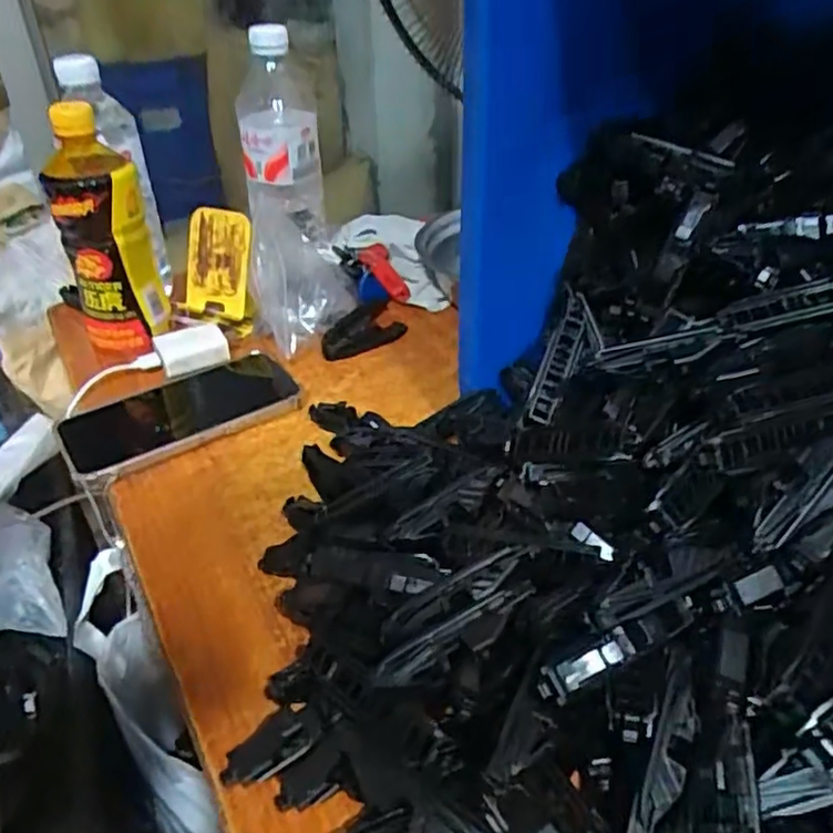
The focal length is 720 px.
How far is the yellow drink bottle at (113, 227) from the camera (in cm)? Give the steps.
Edge pixels: (65, 99), (144, 352)
Actual size ≈ 21.2 cm
Apparent size = sqrt((144 - 65)^2 + (352 - 99)^2) = 265 px
Distance from the camera = focal length * actual size / apparent size = 720 * 21.2 / 265 = 57.6 cm
